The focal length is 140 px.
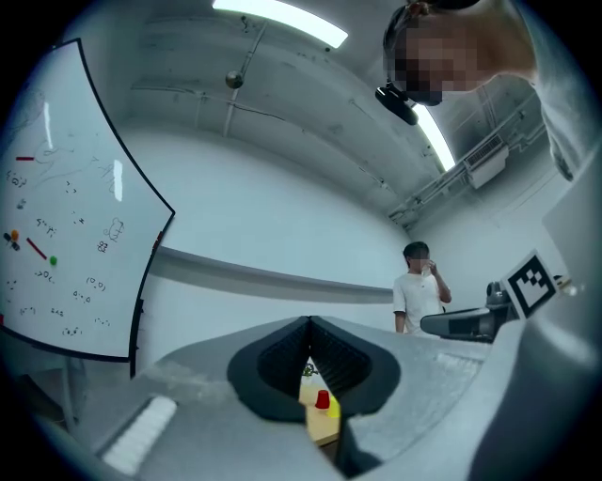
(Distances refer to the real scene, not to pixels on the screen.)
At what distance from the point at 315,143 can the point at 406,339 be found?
6.808 ft

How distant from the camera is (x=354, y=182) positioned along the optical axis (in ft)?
6.89

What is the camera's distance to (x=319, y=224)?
1424mm

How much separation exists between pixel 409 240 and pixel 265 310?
3252mm

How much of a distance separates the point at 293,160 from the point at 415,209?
8.597 feet

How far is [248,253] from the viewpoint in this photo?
0.91m

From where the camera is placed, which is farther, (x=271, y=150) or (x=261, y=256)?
(x=271, y=150)

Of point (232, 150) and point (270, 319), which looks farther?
point (232, 150)

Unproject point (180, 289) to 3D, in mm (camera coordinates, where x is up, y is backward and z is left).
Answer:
(-287, -712, 798)

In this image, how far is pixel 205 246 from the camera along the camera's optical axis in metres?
0.78

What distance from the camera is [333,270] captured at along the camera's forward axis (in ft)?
3.99

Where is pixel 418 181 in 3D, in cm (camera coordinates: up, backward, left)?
(118.3, -209.6, -210.4)

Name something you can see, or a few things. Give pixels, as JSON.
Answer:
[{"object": "yellow cup", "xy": [336, 408]}]

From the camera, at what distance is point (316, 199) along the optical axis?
1.61 m

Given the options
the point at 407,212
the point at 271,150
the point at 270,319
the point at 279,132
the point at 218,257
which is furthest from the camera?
the point at 407,212

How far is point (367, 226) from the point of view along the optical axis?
193.6cm

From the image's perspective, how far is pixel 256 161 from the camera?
1433 mm

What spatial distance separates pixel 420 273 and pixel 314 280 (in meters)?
0.93
